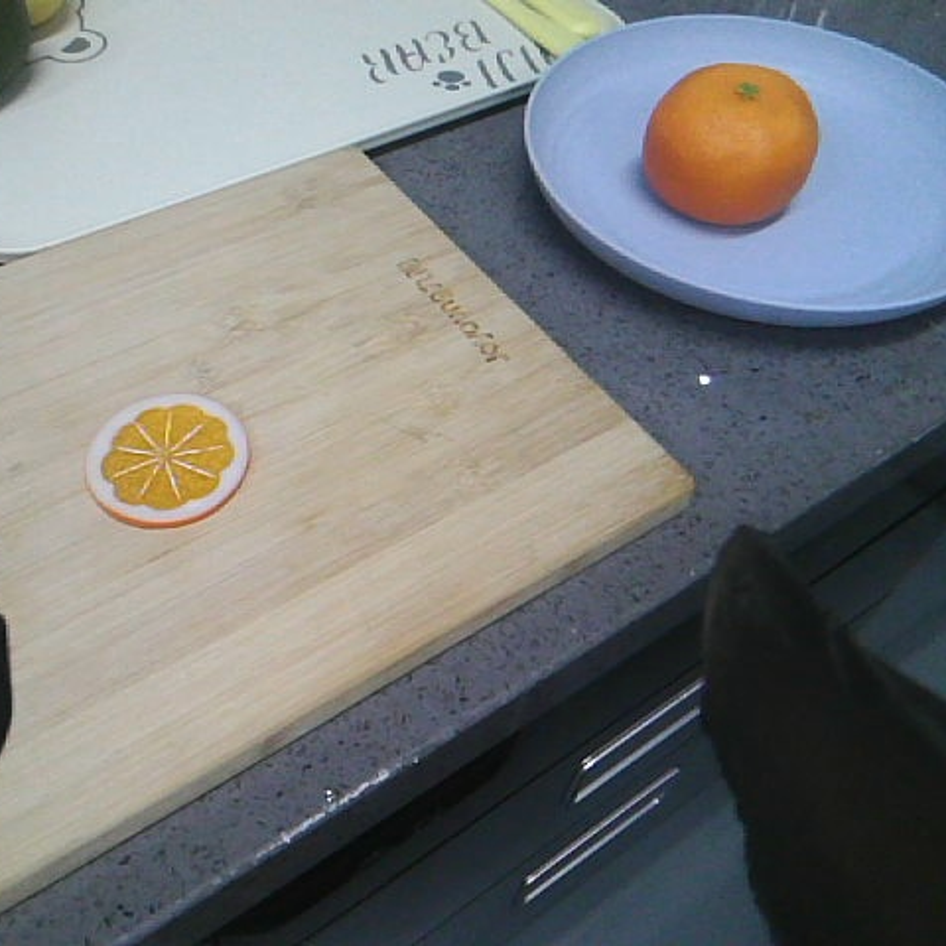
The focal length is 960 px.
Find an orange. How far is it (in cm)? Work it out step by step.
Pixel: (732, 133)
Edges: (731, 64), (731, 223)
Size in the image = 223 − 64 = 159 px
Real size ≈ 6.8 cm
Distance from the camera = focal length × real size ÷ size in the image = 960 × 6.8 ÷ 159 = 41.1 cm
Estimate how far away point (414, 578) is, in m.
0.321
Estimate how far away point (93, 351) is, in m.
0.381
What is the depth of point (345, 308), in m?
0.398
